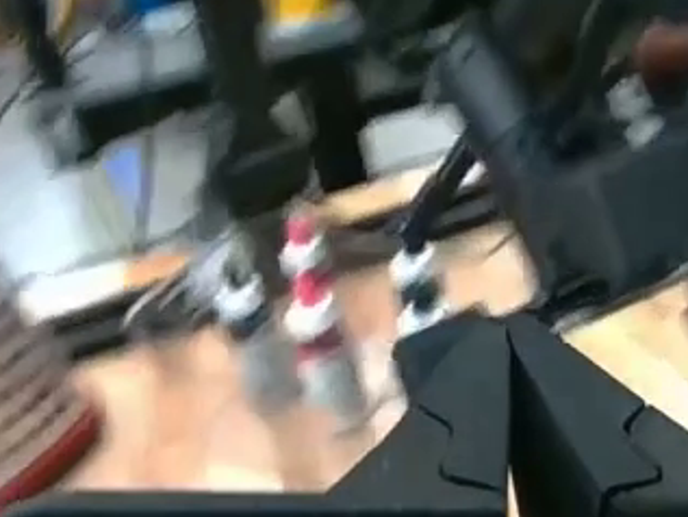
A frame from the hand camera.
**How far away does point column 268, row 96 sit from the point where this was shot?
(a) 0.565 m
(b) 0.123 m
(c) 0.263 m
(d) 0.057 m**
a

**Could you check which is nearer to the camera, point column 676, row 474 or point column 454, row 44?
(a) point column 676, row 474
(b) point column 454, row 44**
a

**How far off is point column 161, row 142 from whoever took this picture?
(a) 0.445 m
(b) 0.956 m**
b

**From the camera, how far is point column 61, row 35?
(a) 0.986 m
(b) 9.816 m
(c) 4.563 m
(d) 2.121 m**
a

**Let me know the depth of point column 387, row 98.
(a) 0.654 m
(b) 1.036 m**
b

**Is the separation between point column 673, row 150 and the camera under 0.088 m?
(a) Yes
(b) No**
b

